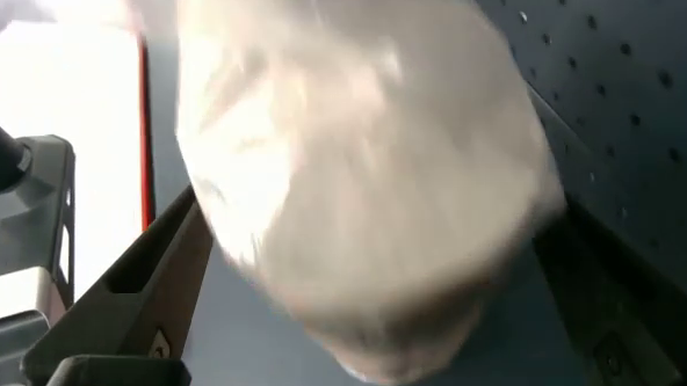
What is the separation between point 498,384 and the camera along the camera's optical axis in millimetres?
208

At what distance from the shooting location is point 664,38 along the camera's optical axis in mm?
178

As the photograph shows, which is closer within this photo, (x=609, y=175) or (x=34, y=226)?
(x=609, y=175)

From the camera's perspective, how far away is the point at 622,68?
20.2 cm

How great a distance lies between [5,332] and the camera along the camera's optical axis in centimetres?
37.9

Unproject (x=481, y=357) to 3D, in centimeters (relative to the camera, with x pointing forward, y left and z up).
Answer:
(21.7, -7.8, -9.4)

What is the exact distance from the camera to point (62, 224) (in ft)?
1.382

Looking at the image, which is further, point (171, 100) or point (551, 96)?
point (171, 100)

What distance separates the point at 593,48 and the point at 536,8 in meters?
0.054

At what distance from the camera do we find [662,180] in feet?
0.643

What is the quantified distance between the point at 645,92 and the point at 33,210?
55.8 cm

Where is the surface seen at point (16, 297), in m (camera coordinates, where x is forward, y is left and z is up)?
(0.381, 0.332, -0.106)

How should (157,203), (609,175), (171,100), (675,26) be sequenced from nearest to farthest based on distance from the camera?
(675,26) → (609,175) → (157,203) → (171,100)

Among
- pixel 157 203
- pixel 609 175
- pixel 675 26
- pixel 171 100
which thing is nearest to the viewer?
pixel 675 26

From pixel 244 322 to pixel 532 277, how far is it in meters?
0.184

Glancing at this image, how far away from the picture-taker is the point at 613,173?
22.4 cm

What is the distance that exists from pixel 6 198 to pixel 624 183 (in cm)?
58.1

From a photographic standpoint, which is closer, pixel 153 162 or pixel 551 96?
pixel 551 96

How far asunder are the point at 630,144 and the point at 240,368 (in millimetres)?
258

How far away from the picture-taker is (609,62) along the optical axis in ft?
0.684

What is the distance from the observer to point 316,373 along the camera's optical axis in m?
0.224

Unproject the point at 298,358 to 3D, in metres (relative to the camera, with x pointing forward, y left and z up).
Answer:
(0.229, 0.027, -0.100)

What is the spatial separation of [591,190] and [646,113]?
0.062m
